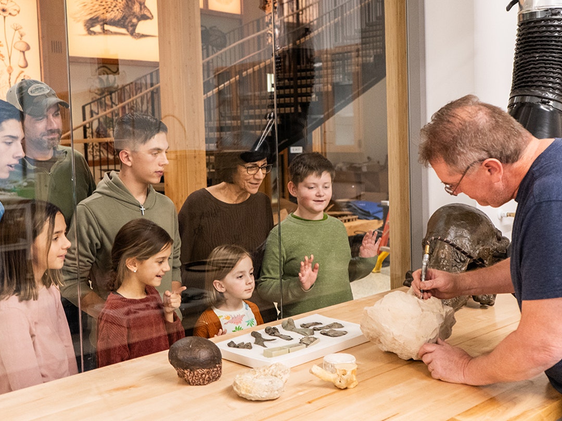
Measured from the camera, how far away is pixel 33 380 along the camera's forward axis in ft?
7.17

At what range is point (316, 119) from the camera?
293 cm

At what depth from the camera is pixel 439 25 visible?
3.44 metres

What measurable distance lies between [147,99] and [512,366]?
1565 mm

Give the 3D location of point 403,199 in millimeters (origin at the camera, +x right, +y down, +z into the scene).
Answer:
(681, -62, 3468)

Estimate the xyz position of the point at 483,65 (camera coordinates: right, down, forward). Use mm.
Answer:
(1157, -830, 3570)

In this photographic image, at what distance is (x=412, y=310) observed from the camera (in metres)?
2.08

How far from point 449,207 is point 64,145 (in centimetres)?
181

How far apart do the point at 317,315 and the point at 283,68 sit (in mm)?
1120

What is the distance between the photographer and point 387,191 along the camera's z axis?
11.0 ft

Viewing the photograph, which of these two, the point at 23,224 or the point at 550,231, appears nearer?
the point at 550,231

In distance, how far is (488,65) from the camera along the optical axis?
11.7 feet

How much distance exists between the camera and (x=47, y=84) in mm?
2121

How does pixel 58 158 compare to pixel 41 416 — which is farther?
pixel 58 158

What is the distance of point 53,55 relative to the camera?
2.12m

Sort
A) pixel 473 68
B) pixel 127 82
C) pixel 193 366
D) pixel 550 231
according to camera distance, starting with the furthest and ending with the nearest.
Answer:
pixel 473 68
pixel 127 82
pixel 193 366
pixel 550 231

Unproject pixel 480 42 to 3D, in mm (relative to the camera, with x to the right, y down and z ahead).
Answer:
(1128, -952, 3534)

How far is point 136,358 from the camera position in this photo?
2282 mm

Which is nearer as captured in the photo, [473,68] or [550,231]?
[550,231]

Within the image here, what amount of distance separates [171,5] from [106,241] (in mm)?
954

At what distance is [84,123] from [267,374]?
1101 millimetres

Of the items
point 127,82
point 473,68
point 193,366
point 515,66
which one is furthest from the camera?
point 473,68

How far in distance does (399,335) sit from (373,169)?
1.34 meters
